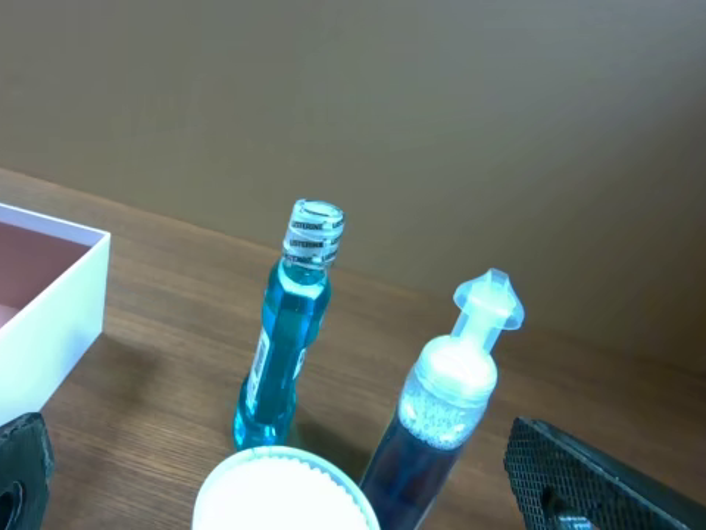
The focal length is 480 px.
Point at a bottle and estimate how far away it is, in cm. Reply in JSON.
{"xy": [453, 374], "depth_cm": 24.5}
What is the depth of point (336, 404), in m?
0.397
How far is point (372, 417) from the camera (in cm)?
39.3
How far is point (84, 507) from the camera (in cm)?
26.5
